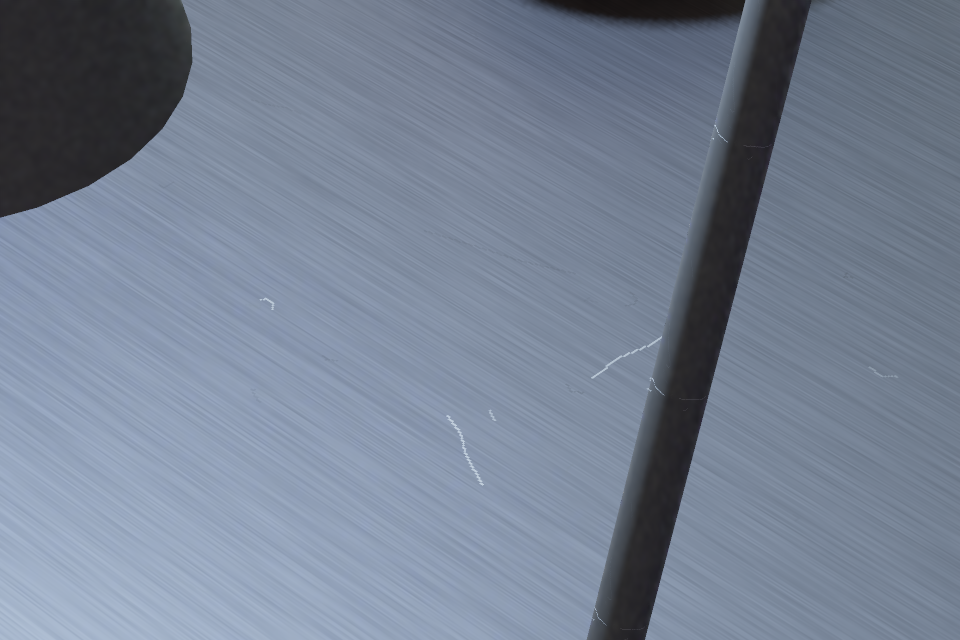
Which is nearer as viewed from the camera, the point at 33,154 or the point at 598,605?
the point at 33,154

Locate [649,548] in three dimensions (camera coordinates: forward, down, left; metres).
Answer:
(0.782, 0.046, -0.034)

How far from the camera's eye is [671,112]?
109.4cm

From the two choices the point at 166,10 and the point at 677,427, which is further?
the point at 677,427

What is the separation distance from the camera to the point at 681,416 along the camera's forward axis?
761mm

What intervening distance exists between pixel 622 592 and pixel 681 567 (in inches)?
6.29

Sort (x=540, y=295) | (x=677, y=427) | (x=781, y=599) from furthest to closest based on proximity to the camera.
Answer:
1. (x=540, y=295)
2. (x=781, y=599)
3. (x=677, y=427)

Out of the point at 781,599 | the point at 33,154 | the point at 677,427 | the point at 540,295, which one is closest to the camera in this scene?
the point at 33,154

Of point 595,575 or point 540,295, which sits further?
point 540,295

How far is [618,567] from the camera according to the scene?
2.581ft

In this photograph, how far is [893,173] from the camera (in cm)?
106.8

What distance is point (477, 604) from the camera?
94.0 cm

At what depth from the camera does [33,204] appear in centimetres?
64.3

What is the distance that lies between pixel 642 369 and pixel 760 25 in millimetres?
307

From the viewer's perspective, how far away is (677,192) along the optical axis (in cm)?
106.5

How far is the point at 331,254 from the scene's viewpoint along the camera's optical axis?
1.050 metres

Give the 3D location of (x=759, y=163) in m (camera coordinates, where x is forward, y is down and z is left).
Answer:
(0.726, -0.029, -0.052)

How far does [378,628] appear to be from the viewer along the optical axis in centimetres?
93.5

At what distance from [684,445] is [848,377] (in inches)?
9.48

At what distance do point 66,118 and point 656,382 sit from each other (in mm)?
161

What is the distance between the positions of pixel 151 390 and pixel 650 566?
0.256m

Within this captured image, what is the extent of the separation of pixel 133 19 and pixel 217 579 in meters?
0.313

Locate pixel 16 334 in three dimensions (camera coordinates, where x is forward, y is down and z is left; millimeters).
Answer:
(1029, 4, 123)
